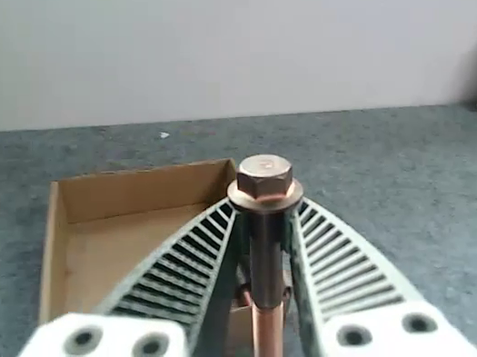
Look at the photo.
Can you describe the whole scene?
A gripper with two ribbed, pale fingers is holding a metallic piece with a hexagonal head upright in the foreground. Behind it, an open brown box sits on a grey floor. A plain pale wall runs along the back.

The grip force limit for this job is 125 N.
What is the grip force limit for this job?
125 N

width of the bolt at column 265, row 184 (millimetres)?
15 mm

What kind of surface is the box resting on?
It is resting on a grey, carpet-like floor.

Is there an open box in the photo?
Yes, there is an open box behind the gripper.

